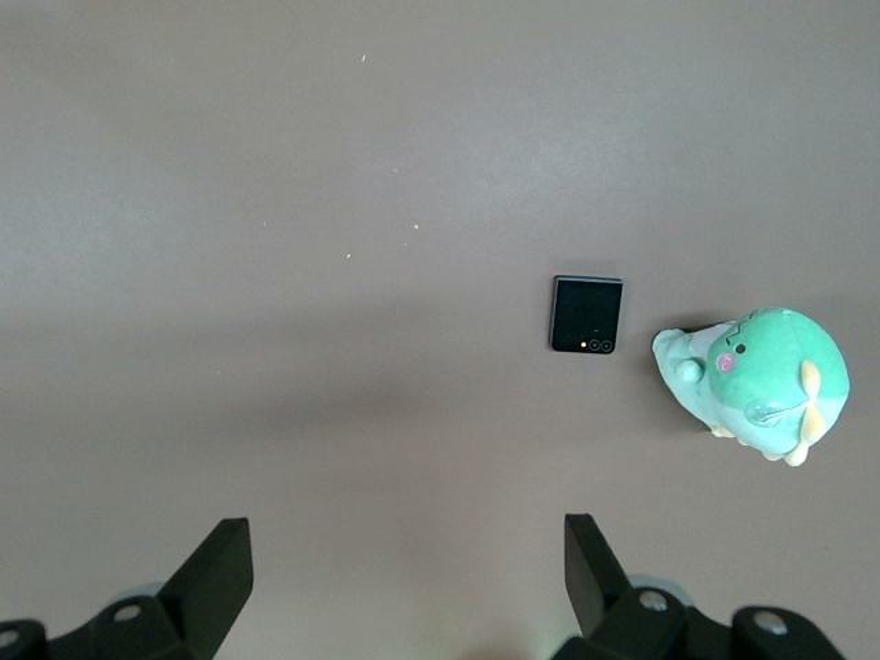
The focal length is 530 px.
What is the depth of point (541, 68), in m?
0.541
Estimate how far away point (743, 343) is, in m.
0.442
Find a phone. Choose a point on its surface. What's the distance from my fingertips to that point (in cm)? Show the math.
Where the fingertips would meet: pixel (408, 525), depth ≈ 16.4 cm
Phone: pixel (585, 301), depth ≈ 57.9 cm
Forward = object depth - fingertip depth = 57.9 - 16.4 = 41.5 cm
Right of the fingertips ≈ 16.5 cm
Down from the fingertips ≈ -9.3 cm
Distance = √(forward² + right² + down²) = √(41.5² + 16.5² + (-9.3)²) = 45.6 cm
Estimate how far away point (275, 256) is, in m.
0.589
